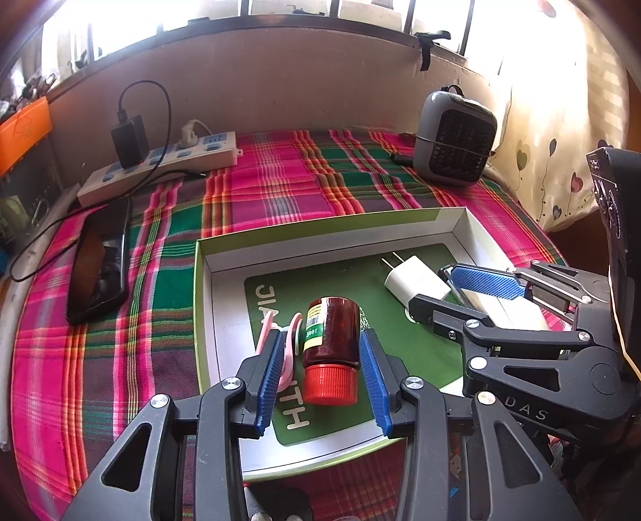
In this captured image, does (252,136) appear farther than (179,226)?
Yes

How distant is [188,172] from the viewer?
0.266 m

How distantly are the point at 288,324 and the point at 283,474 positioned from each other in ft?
0.319

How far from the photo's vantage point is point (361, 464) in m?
0.108

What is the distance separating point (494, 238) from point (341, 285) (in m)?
0.216

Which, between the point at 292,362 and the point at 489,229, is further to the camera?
the point at 489,229

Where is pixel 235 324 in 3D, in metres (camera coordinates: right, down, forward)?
(-0.056, 0.035, 0.155)

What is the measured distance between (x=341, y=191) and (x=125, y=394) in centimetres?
28.0

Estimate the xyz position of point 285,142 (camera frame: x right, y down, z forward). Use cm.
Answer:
(-5.5, -20.4, 34.7)

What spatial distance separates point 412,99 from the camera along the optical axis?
0.368 m

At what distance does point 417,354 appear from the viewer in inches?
5.99

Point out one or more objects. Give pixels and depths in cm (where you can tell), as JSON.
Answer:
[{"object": "pink clip", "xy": [287, 349]}, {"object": "white power strip", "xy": [160, 168], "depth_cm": 25.0}, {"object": "dark red bottle", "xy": [331, 341], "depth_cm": 11.5}, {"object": "grey mini heater", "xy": [455, 138], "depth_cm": 25.4}, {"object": "black phone", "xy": [100, 261]}, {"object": "shallow green-rimmed box", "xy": [321, 235], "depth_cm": 18.4}]

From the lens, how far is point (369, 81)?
13.16 inches

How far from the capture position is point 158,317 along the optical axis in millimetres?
149

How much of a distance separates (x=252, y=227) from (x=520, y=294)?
8.69 inches

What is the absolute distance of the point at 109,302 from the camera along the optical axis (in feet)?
0.473

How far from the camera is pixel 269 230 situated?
6.61 inches

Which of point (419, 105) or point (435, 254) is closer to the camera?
point (435, 254)
